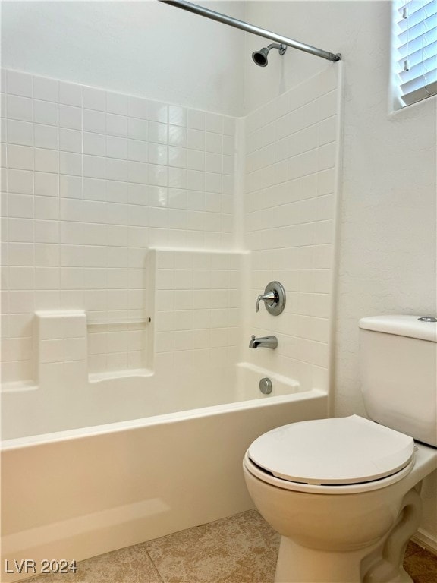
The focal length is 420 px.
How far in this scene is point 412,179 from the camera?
1.46 m

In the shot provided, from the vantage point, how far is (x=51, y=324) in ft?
6.07

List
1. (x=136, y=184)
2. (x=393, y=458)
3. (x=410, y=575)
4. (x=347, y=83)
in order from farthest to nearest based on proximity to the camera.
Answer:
(x=136, y=184)
(x=347, y=83)
(x=410, y=575)
(x=393, y=458)

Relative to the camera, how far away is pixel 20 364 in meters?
1.86

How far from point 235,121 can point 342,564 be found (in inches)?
80.0

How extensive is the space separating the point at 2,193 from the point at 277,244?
1.24 meters

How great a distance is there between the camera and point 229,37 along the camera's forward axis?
2307 mm

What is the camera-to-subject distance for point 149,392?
6.75ft

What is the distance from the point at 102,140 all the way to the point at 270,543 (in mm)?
1803

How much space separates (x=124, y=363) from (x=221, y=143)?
1251 mm

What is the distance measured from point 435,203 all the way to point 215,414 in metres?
1.03

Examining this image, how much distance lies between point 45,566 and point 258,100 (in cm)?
221

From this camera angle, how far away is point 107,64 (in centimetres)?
202

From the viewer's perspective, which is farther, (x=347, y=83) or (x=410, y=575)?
(x=347, y=83)

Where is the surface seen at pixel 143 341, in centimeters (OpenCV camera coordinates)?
(-38, 25, 212)

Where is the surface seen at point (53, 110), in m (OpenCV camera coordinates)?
(-0.73, -0.80, 1.88)

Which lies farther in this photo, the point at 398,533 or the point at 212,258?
the point at 212,258

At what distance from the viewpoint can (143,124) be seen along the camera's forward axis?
81.2 inches

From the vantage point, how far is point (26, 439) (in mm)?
1257

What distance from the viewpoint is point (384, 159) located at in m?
1.56

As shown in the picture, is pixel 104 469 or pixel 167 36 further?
pixel 167 36

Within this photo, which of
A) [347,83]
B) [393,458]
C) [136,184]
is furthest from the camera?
[136,184]

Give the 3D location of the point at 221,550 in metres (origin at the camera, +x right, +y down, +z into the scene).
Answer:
(0.01, 0.86, 1.41)
